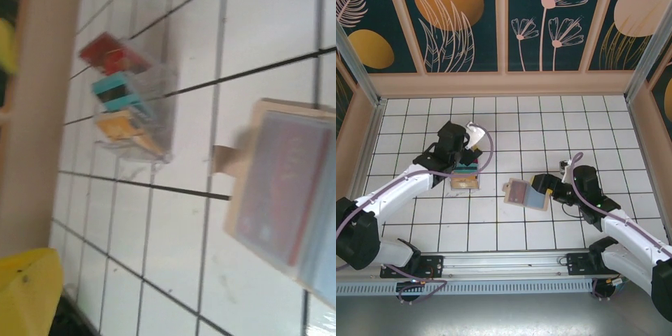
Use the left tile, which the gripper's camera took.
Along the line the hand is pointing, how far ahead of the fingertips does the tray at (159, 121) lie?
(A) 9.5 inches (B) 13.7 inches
(A) 9.5 inches
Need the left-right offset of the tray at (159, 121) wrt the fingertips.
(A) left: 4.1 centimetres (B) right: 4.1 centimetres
(A) left: 4.1 centimetres
